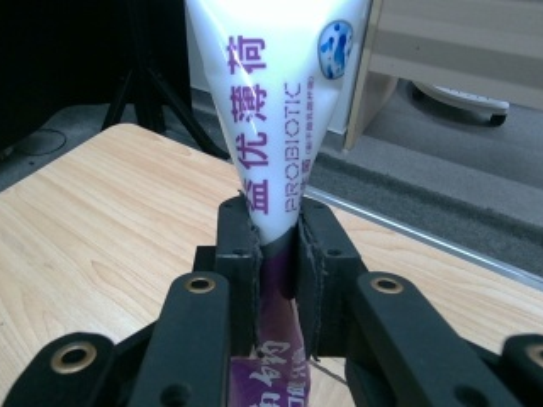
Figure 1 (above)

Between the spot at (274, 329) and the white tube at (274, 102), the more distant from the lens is the spot at (274, 329).
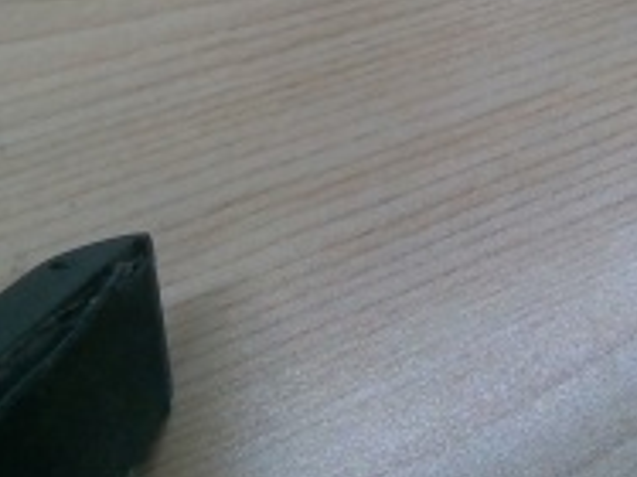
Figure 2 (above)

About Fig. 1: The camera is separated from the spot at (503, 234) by 45.2 inches.
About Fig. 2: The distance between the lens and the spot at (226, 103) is 4.9 inches.
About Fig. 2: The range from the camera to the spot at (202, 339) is 4.3 inches.
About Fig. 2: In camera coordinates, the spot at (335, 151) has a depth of 4.6 inches.
